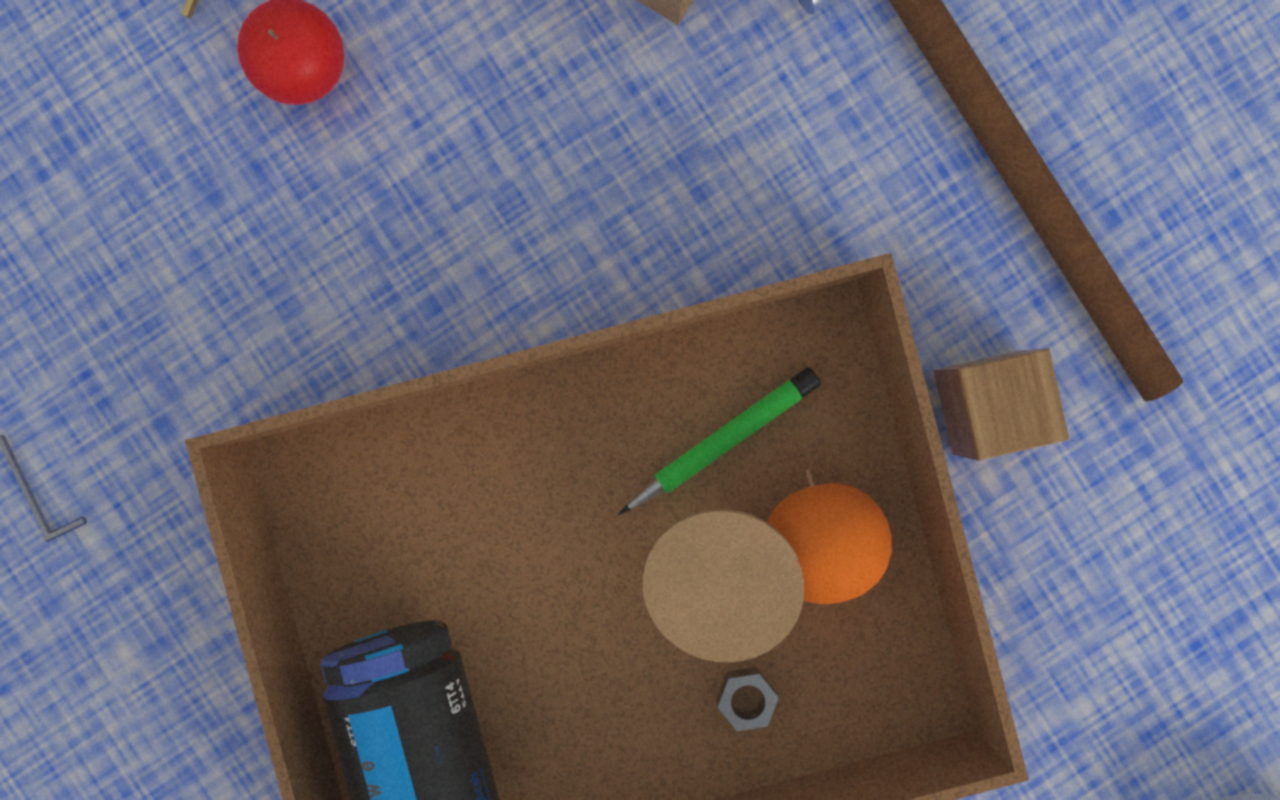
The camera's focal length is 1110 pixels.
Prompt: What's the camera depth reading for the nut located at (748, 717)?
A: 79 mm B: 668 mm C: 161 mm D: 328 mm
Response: B

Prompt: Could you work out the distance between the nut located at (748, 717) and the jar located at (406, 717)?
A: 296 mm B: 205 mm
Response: B

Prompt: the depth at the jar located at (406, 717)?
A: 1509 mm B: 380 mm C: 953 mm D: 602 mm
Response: D

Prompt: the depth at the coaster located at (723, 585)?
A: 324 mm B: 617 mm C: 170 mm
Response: B

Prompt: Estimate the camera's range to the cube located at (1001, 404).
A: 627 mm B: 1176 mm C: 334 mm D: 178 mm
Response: A

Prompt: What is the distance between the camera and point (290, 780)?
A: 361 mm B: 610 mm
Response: B

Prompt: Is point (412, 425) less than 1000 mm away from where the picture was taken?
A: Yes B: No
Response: A

